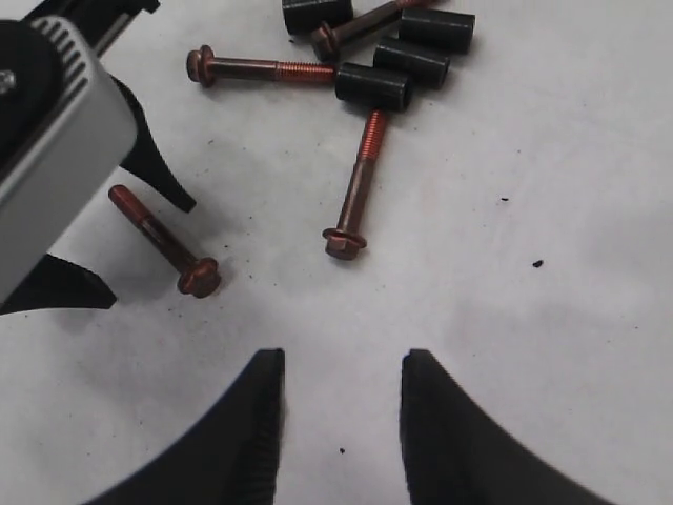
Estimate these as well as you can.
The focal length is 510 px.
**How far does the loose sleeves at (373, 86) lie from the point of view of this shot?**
23.7 cm

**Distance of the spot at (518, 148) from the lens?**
23.6 cm

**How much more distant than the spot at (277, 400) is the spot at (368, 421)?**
12.1 cm

